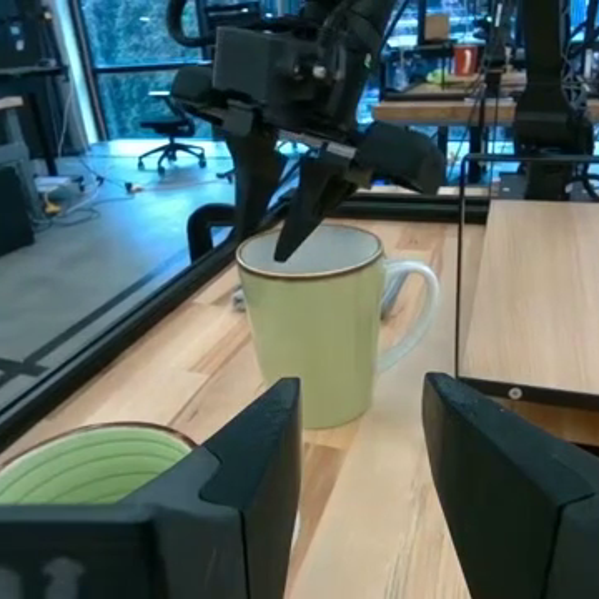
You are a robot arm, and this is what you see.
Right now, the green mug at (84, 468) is 14.9cm from the gripper tips.
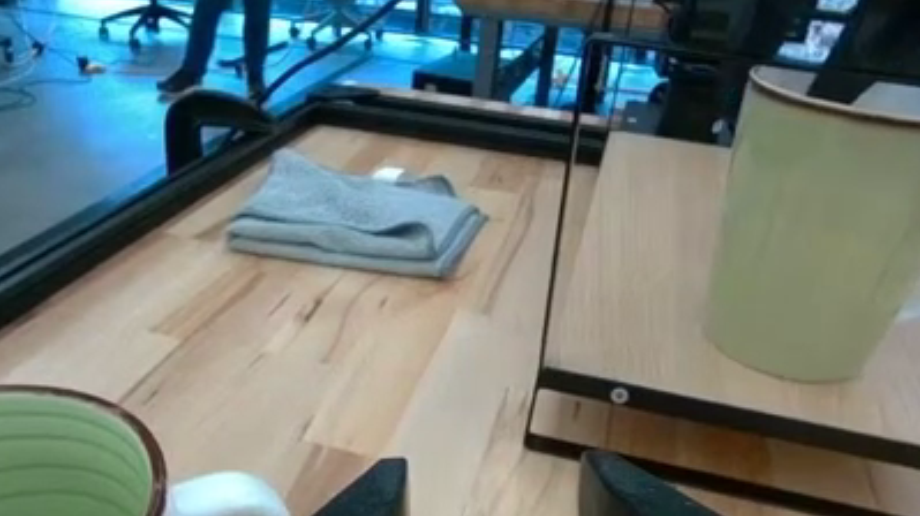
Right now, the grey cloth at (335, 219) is 42.6cm from the gripper tips.
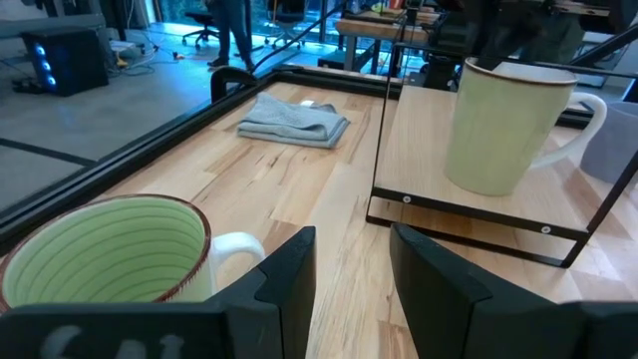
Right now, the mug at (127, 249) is 15.2cm from the gripper tips.
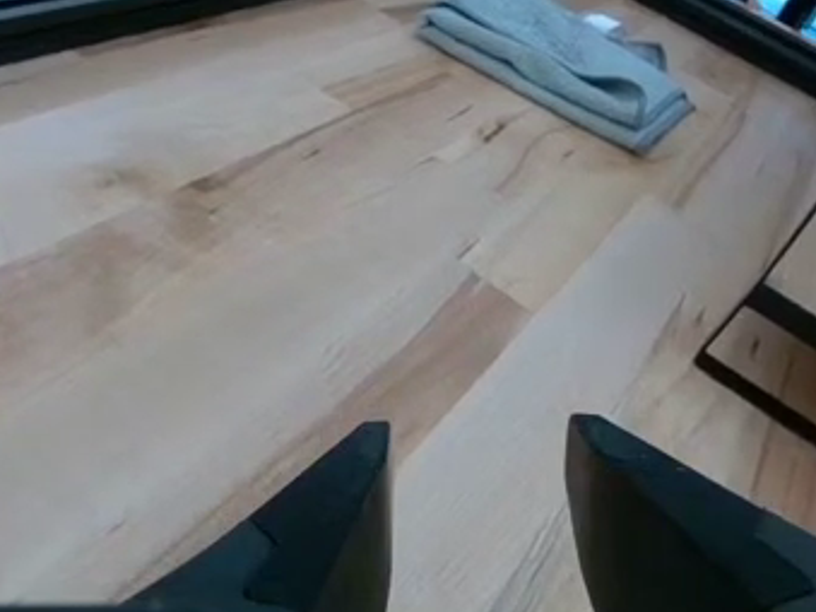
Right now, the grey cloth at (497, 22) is 41.5cm from the gripper tips.
